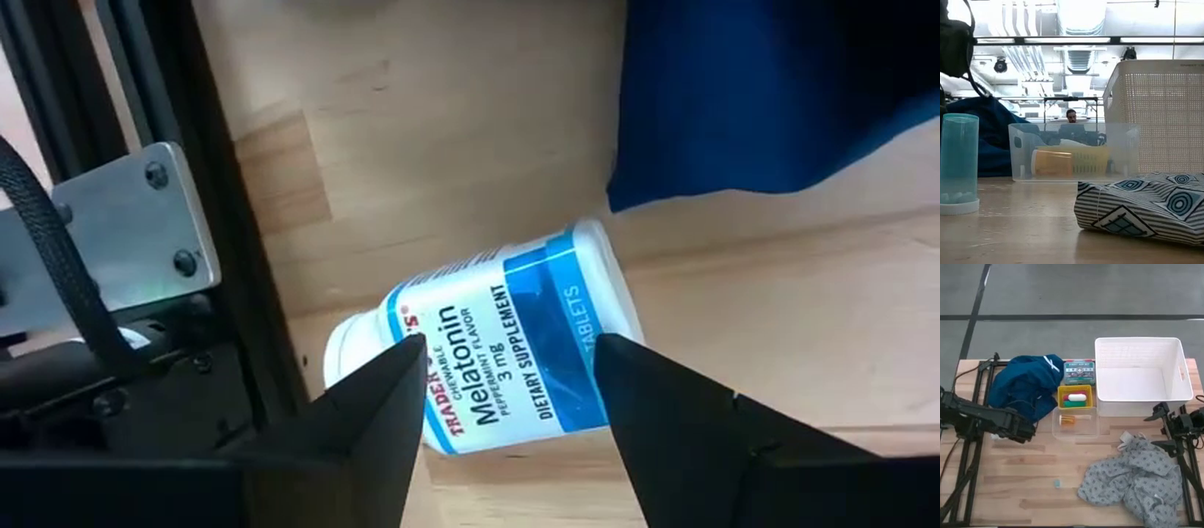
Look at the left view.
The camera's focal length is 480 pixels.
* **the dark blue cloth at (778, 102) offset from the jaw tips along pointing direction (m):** 0.017
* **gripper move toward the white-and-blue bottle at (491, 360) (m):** 0.006 left / 0.004 down / 0.003 forward
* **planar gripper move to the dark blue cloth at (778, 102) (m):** 0.058 right / 0.054 up
